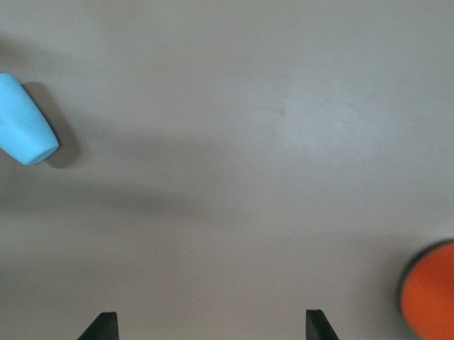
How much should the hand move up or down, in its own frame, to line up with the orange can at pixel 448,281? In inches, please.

Down: 3.4 in.

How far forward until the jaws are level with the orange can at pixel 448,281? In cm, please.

~25.9 cm.

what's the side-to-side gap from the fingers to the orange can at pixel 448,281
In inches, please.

Right: 12.1 in.

